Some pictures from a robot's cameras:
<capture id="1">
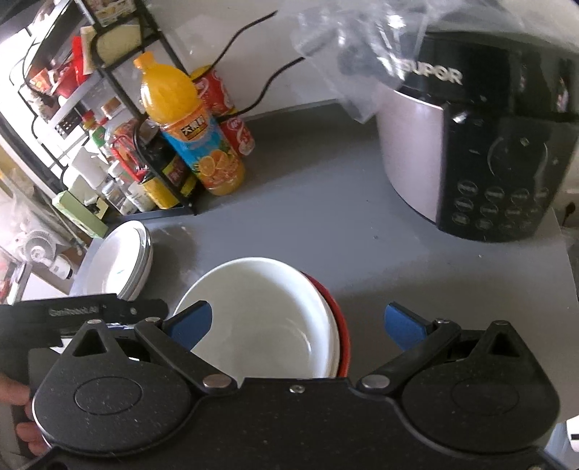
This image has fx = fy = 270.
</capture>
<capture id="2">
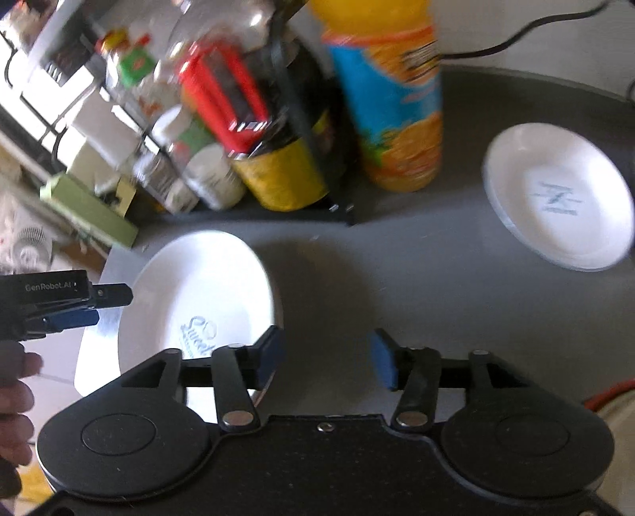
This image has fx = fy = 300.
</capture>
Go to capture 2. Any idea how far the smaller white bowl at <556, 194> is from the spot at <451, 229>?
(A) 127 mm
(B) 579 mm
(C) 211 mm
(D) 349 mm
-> A
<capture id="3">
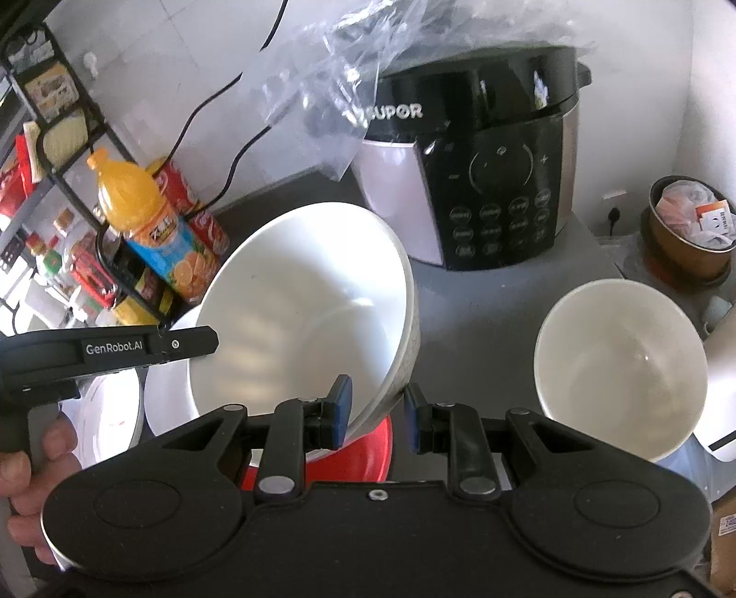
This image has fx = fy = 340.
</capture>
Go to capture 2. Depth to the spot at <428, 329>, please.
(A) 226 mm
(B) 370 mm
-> A
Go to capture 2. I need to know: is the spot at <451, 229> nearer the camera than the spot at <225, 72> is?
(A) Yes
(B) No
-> B
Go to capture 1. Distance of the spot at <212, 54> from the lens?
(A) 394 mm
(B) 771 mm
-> A
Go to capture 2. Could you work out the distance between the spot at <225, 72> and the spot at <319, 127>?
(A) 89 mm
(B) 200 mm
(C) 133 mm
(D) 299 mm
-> A
